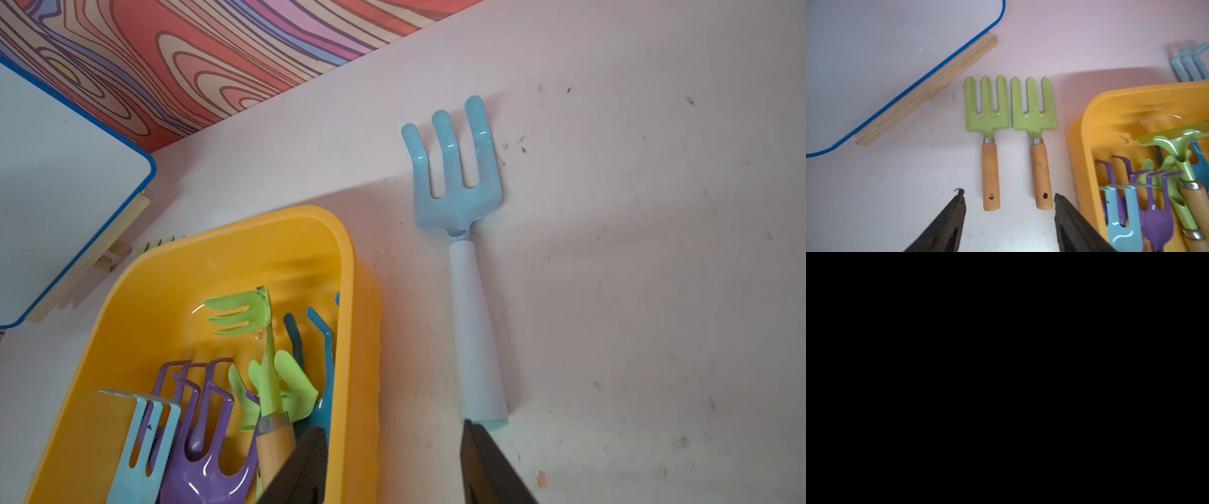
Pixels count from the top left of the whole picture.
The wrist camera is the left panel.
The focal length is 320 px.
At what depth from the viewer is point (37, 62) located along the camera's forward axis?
439 mm

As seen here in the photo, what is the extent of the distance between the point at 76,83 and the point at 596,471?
721mm

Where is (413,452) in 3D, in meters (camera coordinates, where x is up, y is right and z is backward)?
(-0.111, 0.006, -0.185)

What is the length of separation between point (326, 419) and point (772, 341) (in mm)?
238

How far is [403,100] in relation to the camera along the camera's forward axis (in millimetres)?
323

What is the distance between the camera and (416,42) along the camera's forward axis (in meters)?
0.353

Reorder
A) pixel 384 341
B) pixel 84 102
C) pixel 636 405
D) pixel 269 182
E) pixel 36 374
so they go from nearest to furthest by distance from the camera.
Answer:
pixel 636 405 < pixel 384 341 < pixel 269 182 < pixel 36 374 < pixel 84 102

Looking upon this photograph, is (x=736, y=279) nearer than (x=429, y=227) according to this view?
Yes

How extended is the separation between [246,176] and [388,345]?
0.908 feet

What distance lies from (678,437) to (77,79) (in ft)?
2.405

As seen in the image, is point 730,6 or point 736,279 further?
point 730,6

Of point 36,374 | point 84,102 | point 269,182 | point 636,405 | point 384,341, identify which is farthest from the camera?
point 84,102

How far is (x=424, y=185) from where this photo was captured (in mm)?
255

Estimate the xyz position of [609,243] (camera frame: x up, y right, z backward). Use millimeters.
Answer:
(5, 123, -190)

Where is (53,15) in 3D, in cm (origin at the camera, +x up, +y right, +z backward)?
(26.7, -42.4, -38.8)

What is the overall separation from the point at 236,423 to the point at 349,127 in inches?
10.76

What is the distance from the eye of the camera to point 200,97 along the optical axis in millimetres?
467

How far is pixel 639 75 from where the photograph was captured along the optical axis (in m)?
0.228

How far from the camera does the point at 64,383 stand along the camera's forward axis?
0.359 m

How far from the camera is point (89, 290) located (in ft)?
1.377

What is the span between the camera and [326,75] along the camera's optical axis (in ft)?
1.310

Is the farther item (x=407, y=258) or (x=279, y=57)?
(x=279, y=57)

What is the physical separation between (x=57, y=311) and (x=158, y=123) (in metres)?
0.291
